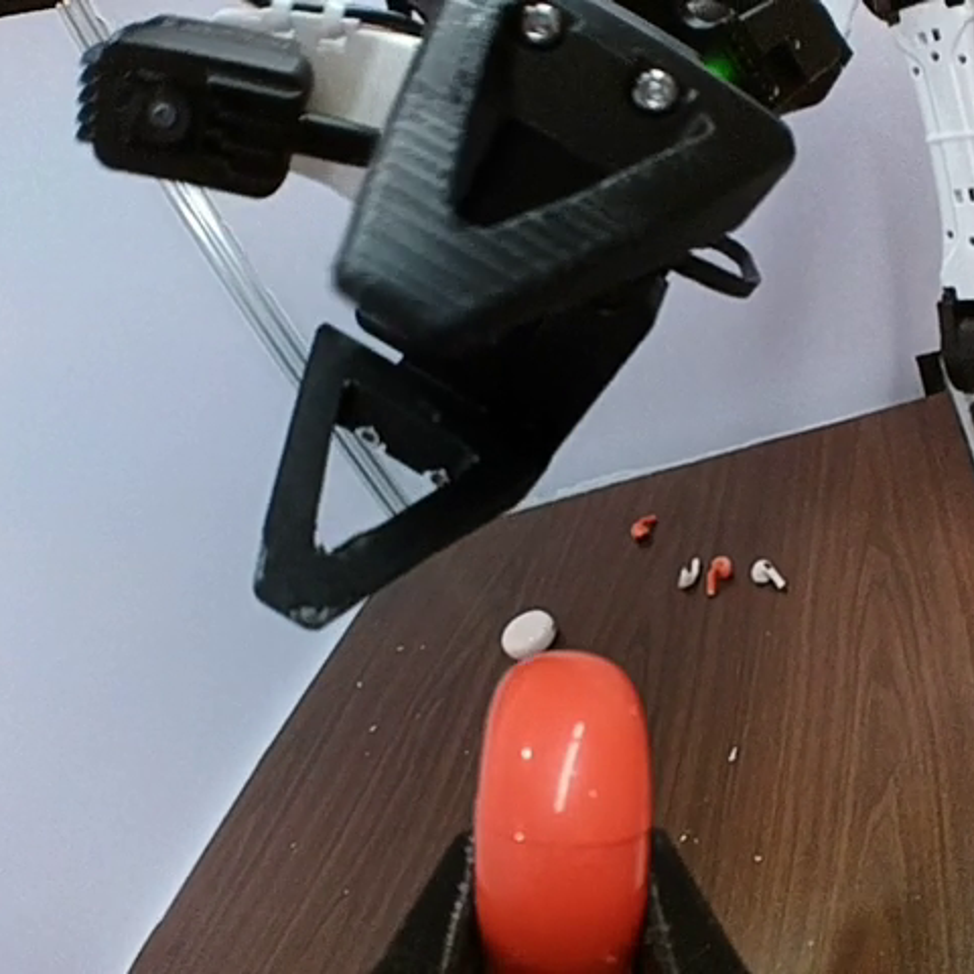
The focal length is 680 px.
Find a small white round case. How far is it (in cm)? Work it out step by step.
Position in the image: (528, 634)
Endpoints: (501, 647), (554, 621)
Size in the image = √((554 − 501)² + (647 − 621)²) = 59 px
Physical size ≈ 5.1 cm
Distance = focal length × physical size ÷ size in the image = 680 × 5.1 ÷ 59 = 58.8 cm
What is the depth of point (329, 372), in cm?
14.9
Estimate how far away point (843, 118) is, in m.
0.50
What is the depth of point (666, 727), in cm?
43.9
